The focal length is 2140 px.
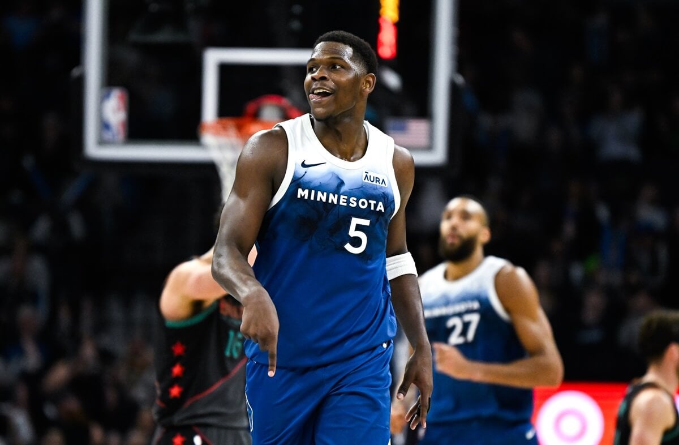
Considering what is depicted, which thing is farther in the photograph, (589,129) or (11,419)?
(589,129)

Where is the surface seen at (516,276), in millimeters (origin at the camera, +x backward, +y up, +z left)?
(-11508, -288, -955)

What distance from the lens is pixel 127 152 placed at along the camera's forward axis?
583 inches

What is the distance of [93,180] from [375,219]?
1671 centimetres

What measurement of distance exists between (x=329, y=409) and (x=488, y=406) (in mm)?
4371

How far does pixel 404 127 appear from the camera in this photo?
595 inches

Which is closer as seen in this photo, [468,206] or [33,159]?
[468,206]

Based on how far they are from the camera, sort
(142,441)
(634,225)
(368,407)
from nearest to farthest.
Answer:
(368,407)
(142,441)
(634,225)

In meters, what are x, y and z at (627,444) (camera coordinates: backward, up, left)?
(-10.25, -1.06, -1.38)

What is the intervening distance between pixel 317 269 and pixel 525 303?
4367 millimetres

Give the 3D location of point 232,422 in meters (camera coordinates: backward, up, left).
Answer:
(-9.91, -0.92, 0.50)

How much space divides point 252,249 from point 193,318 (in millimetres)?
2552

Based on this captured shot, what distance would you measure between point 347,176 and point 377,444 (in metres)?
0.90

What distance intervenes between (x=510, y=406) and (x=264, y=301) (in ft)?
17.7

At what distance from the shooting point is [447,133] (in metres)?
14.7

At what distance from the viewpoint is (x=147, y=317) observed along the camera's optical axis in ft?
73.9

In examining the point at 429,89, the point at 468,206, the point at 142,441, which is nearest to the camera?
the point at 468,206

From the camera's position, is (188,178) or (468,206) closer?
(468,206)

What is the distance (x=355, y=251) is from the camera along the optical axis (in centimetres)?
720

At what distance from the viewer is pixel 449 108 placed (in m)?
14.7

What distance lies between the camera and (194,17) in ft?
54.7

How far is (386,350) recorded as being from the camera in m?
7.49

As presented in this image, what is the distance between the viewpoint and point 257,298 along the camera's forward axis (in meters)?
6.27
